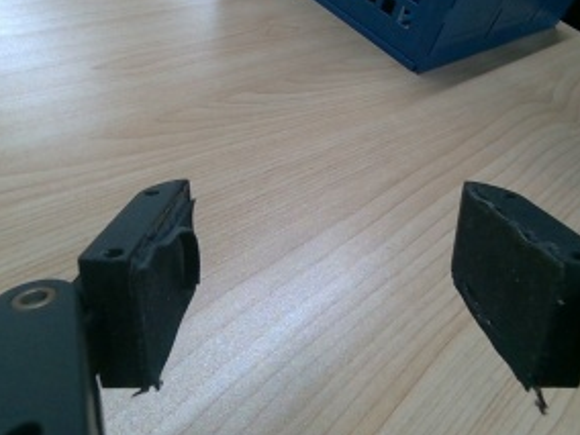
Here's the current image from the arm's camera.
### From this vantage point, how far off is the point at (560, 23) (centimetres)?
I'd estimate 46.7 cm.

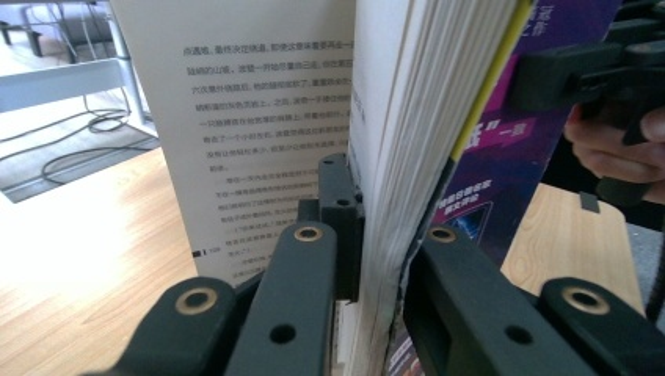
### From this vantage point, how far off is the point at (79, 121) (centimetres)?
I'd estimate 184.5 cm.

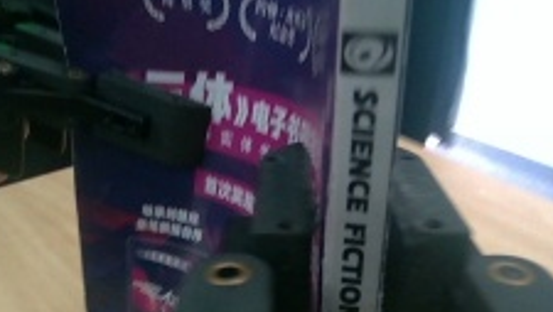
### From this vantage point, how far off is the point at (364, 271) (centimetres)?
I'd estimate 7.0 cm.

